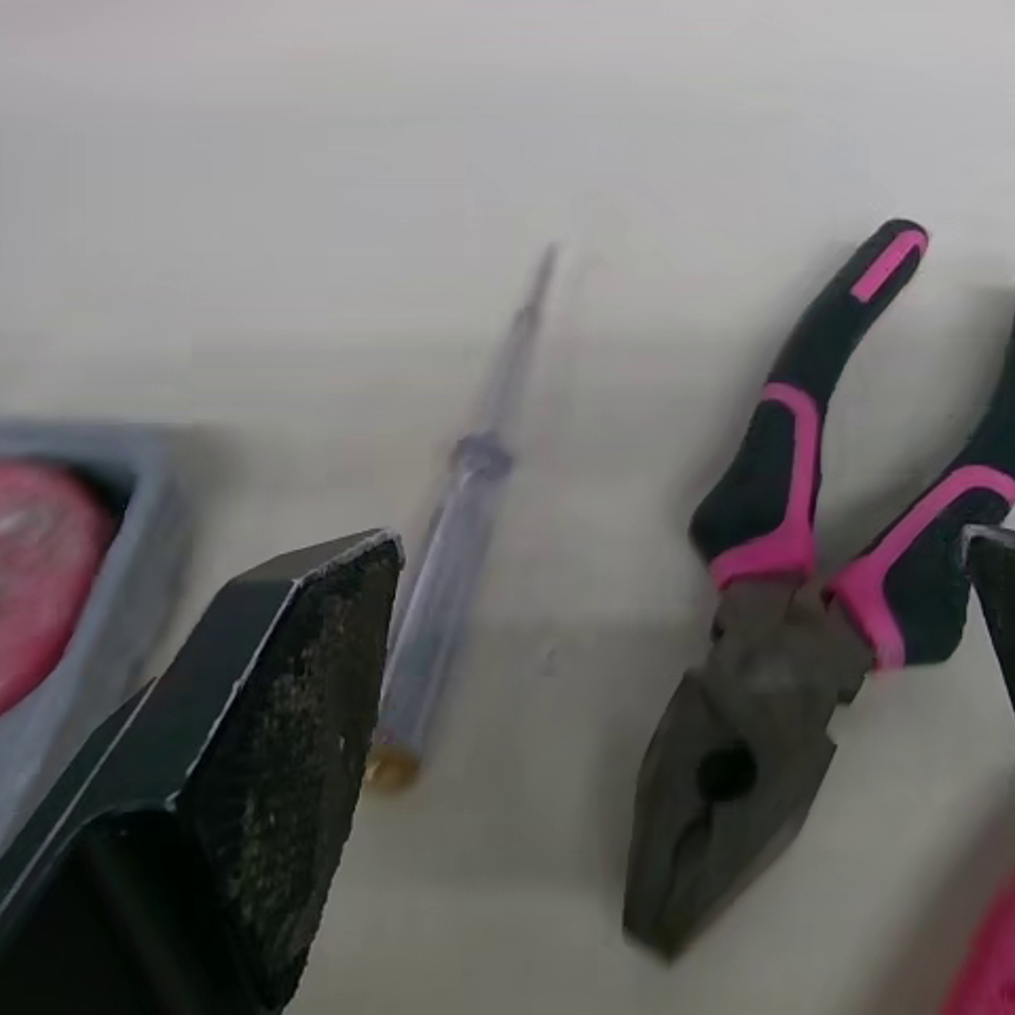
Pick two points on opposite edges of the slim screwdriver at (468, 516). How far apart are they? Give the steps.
True size ≈ 1.3 cm
Opposite edges: (435, 508), (494, 524)
Size in pixels = √((494 - 435)² + (524 - 508)²) = 61 px
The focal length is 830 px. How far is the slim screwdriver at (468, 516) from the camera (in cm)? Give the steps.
Distance = focal length × true size / size in pixels = 830 × 1.3 / 61 = 17.7 cm
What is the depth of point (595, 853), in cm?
13.2
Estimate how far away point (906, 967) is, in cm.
11.8
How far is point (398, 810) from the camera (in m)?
0.14
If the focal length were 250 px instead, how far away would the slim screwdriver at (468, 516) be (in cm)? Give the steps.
Distance = focal length × true size / size in pixels = 250 × 1.3 / 61 = 5.3 cm
